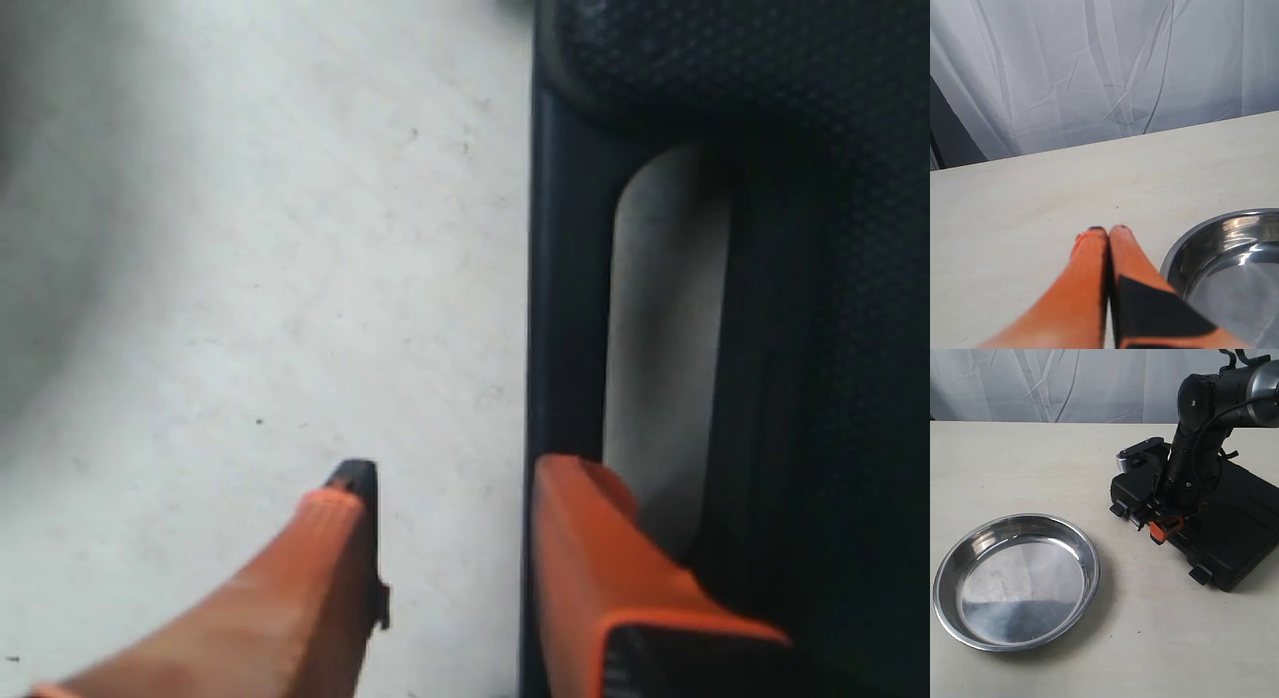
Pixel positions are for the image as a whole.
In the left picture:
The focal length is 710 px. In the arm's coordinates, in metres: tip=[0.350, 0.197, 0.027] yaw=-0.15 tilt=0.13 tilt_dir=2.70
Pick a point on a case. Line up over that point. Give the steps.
Case: pixel (813, 218)
Going straight down, the gripper lands at: (477, 420)
Gap right in the image ≈ 0.047 m
Gap up in the image ≈ 0.052 m
Image right, in the arm's axes = (cos(yaw), sin(yaw)) = (cos(-0.15), sin(-0.15)) = (0.989, -0.149)
Image up, in the arm's axes = (-sin(yaw), cos(yaw)) = (0.149, 0.989)
Move = gap right * image right + gap up * image up = 0.047 * (0.989, -0.149) + 0.052 * (0.149, 0.989) = (0.054, 0.044) m
Goal = tip + move = (0.350, 0.197) + (0.054, 0.044) = (0.404, 0.241) m
Distance to move = sqrt(0.054^2 + 0.044^2) = 0.070 m
Already lined up (within 0.02 m)? 0.070 >= 0.02, so no
